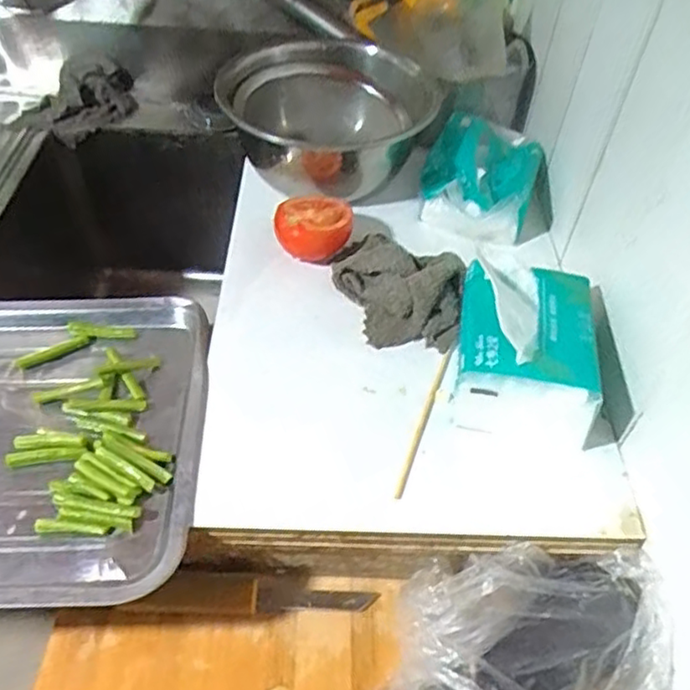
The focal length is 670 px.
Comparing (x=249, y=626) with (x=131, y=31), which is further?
(x=131, y=31)

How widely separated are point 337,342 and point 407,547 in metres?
0.17

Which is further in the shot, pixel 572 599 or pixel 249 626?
pixel 249 626

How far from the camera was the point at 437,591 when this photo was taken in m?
0.40

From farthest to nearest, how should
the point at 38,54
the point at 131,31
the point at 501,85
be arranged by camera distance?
1. the point at 38,54
2. the point at 131,31
3. the point at 501,85

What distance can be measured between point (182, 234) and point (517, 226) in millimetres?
542

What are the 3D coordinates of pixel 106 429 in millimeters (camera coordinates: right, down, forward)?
(-168, 59, 472)

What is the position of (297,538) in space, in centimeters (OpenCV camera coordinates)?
(-3.0, 12.4, 42.9)

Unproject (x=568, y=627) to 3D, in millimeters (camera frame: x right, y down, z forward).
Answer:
(133, 168, 398)

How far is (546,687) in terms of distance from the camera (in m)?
0.38

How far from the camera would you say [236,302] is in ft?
1.81

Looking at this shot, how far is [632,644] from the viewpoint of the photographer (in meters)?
0.40

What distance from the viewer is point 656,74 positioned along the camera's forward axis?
0.47 m

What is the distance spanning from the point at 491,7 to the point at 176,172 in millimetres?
427

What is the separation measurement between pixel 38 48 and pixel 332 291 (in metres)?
0.60

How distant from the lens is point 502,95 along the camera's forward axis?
2.257 ft

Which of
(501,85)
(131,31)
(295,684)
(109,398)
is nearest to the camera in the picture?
(295,684)

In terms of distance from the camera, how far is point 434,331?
1.730 feet

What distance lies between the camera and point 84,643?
447 millimetres

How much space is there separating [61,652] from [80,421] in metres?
0.15

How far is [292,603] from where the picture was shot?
0.47 m

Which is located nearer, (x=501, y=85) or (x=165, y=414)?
(x=165, y=414)

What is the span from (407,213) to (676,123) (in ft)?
0.77
